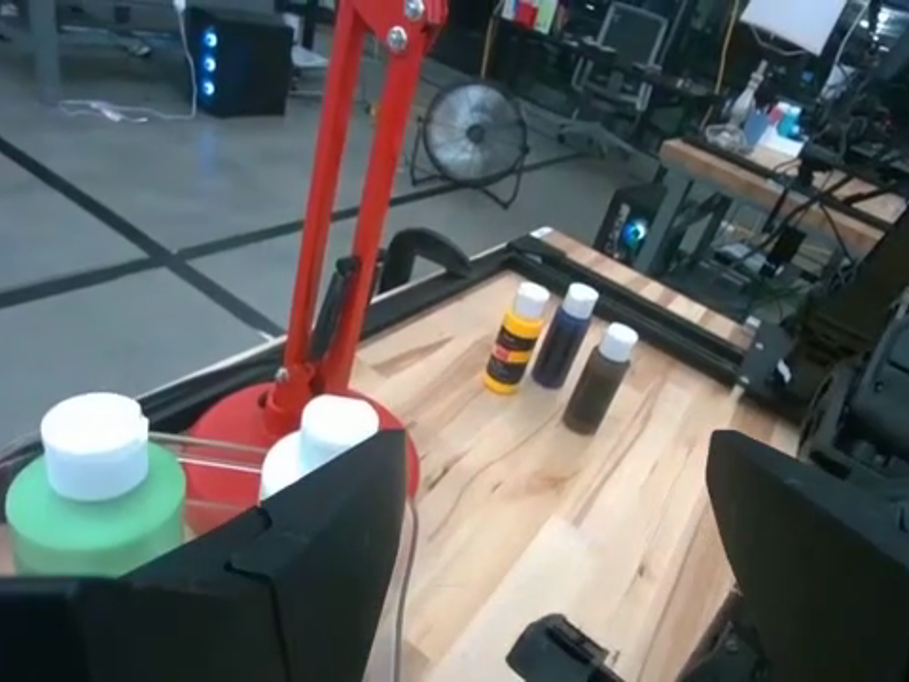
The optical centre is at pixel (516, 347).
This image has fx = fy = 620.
How far is the green bottle from the fingertips along the camera's axes (x right, y down, z forward)? Express x, y, z in cm as the signed offset from the fingertips to it.
=> (-14.0, 2.6, 7.9)
